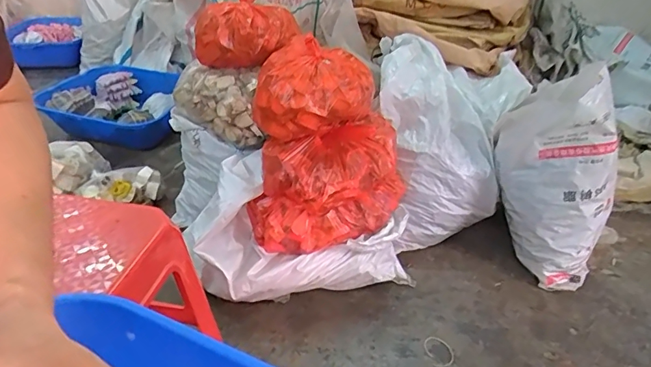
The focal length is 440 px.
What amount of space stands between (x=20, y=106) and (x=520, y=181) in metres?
1.263

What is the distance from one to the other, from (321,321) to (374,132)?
52.1cm

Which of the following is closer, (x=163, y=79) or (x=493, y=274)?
(x=493, y=274)

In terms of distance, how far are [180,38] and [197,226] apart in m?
1.331

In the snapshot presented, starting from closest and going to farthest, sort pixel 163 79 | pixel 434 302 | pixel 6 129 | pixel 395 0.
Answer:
pixel 6 129 < pixel 434 302 < pixel 395 0 < pixel 163 79

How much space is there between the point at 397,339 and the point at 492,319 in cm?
28.1

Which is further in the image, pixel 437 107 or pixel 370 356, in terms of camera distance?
pixel 437 107

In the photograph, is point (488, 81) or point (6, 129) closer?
point (6, 129)

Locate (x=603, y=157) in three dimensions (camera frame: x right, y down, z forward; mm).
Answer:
(780, -74, 1244)

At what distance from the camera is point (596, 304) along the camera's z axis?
122.8 cm

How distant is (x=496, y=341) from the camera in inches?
43.93

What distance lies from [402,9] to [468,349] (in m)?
1.259

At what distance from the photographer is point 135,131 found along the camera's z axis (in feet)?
6.092

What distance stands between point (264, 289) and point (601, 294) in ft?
3.202

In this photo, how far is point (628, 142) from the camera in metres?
1.918

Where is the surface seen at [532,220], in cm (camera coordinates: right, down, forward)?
(59.5, 10.6, 127.6)

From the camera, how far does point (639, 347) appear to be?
1.162 m

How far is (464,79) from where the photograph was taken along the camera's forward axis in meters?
1.499

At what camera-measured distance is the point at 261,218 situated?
47.13 inches

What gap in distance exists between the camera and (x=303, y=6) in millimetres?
1501

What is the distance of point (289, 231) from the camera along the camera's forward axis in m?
1.132

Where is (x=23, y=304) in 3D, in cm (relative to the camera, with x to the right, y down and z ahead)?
(-13.6, 5.4, 20.0)

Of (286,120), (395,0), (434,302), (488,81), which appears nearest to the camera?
(286,120)
